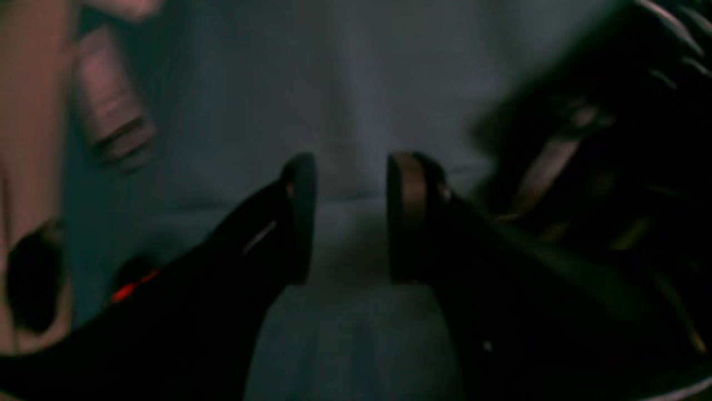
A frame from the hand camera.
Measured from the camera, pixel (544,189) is 7.3 in away.
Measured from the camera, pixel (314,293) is 9.0 in away.
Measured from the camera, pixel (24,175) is 13.5 in away.
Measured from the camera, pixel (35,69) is 13.7 in away.
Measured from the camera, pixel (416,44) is 8.8 in away.
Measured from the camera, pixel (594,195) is 7.0 in away.
